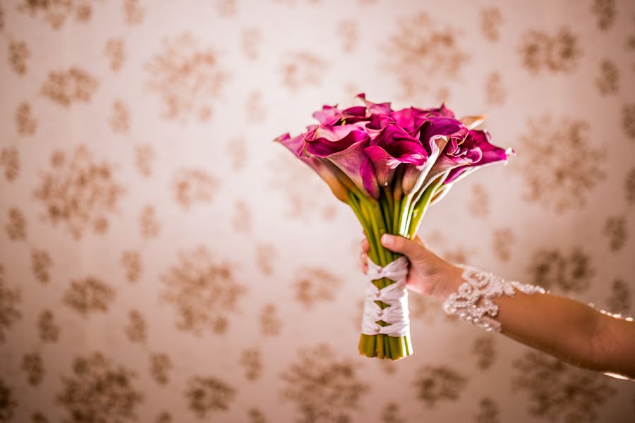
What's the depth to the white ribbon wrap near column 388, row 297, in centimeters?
48.3 cm
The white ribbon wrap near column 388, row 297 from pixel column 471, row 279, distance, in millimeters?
104 mm
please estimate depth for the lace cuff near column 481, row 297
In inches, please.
20.0 in
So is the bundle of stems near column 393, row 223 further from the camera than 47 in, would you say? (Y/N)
N
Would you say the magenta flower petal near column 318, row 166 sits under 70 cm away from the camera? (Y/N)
Y
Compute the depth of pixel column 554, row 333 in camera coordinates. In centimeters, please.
49.4 cm
